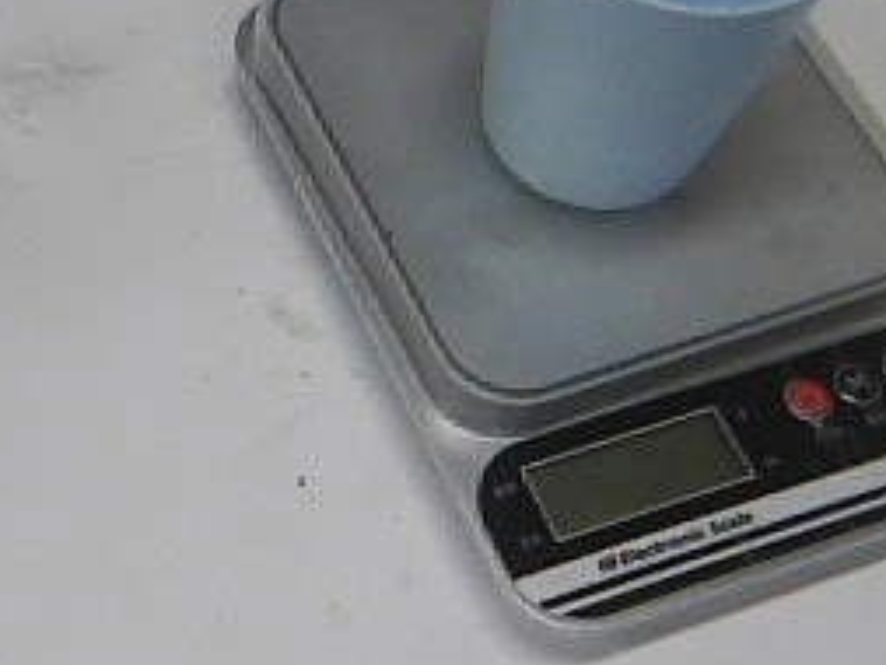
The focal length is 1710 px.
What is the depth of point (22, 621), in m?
0.405
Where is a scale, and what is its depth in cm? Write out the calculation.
Position in the image: (702, 400)
Endpoints: (389, 368), (876, 120)
Span in pixels = sqrt((876 - 389)^2 + (368 - 120)^2) = 547 px
True span: about 14.8 cm
Depth = focal length * true span / span in pixels = 1710 * 14.8 / 547 = 46.3 cm
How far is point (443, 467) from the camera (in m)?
0.413
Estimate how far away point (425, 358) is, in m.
0.412
